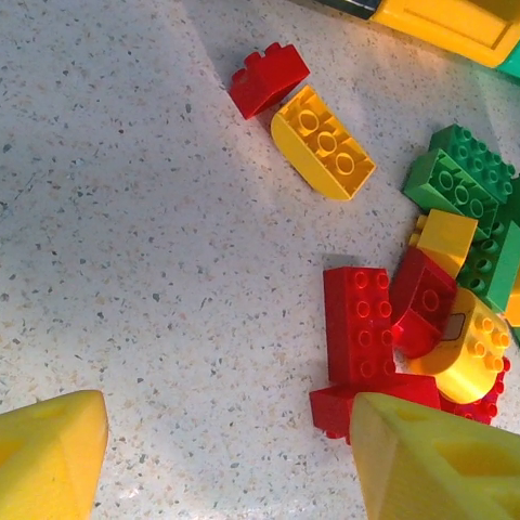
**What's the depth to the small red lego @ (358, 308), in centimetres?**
22.7 cm.

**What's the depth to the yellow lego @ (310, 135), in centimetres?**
24.4 cm.

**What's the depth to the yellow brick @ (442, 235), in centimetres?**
26.8 cm.

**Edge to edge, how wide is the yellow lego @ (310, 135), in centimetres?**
3.8 cm.

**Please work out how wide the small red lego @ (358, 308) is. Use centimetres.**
3.6 cm.

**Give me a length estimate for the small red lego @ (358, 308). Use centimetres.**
6.1 cm.

